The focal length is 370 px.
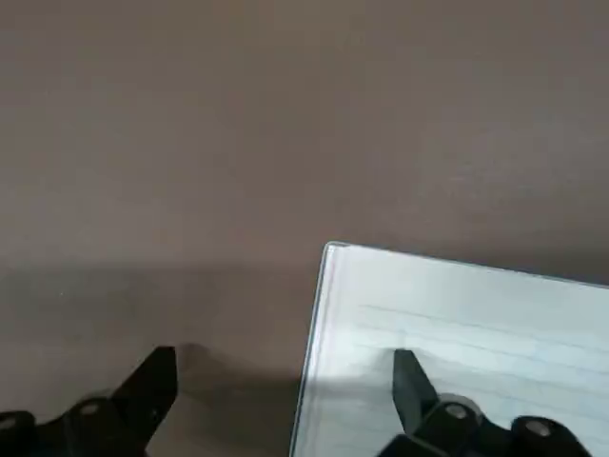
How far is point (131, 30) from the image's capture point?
15.6 centimetres

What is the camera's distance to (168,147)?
0.506ft

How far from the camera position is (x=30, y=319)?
0.506ft

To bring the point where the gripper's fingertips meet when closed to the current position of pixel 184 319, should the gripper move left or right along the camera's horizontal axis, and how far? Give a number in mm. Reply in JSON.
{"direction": "left", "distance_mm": 42}

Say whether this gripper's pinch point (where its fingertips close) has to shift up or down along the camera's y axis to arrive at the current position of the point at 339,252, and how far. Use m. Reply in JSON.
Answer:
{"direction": "up", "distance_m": 0.043}

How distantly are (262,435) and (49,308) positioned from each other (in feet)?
0.340

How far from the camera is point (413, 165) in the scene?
151mm

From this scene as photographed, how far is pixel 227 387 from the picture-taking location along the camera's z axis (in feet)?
0.495

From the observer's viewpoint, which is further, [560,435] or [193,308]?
[193,308]

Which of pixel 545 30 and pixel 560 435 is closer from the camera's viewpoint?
pixel 560 435

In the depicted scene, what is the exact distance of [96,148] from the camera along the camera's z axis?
6.12 inches

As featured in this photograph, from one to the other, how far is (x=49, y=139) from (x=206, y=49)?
7.8 cm

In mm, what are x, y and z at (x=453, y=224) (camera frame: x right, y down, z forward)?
(60, -4, 150)

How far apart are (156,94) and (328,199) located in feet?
0.280

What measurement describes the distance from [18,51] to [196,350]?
149 mm

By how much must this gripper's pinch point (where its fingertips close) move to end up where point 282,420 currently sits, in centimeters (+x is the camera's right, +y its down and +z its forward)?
(-0.2, 2.5, -0.6)

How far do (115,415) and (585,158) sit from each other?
7.41 inches

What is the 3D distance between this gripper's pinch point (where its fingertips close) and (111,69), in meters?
0.142

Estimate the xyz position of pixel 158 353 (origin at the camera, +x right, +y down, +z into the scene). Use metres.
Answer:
(-0.053, 0.043, 0.132)

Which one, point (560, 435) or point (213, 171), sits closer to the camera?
point (560, 435)

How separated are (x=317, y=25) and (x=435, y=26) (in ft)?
0.161

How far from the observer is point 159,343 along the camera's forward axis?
0.152m

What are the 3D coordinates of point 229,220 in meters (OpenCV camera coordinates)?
(-0.032, -0.006, 0.153)

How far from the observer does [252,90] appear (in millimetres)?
154

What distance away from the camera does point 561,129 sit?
149mm
